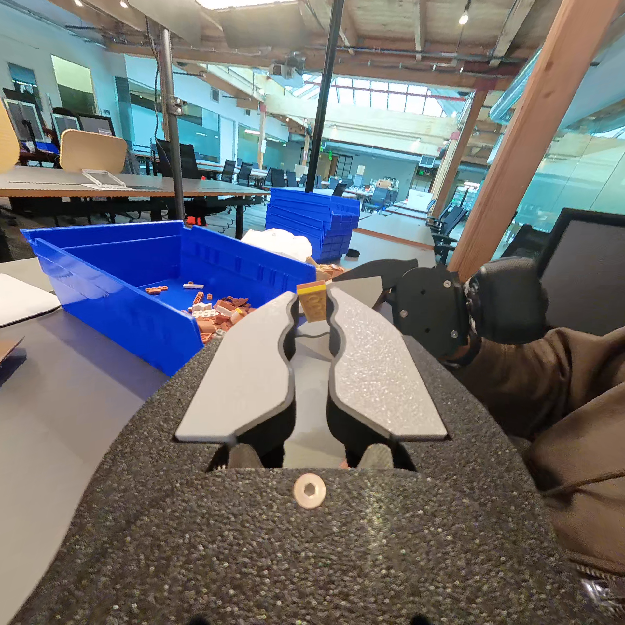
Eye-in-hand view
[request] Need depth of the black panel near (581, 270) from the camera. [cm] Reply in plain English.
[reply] In camera coordinates, the black panel near (581, 270) has a depth of 65.8 cm.
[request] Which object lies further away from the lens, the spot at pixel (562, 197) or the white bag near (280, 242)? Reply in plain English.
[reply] Depth comparison of the spot at pixel (562, 197) and the white bag near (280, 242): the farther is the spot at pixel (562, 197).
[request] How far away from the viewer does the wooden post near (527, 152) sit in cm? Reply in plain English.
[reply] In camera coordinates, the wooden post near (527, 152) has a depth of 128.8 cm.
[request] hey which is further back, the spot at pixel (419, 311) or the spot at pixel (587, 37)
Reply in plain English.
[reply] From the camera's viewpoint, the farther of the spot at pixel (419, 311) and the spot at pixel (587, 37) is the spot at pixel (587, 37).
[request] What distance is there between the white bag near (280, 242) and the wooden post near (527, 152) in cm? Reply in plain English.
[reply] The distance of the white bag near (280, 242) from the wooden post near (527, 152) is about 140.8 cm.
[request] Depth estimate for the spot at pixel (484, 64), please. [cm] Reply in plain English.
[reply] The spot at pixel (484, 64) is at a depth of 444.3 cm.
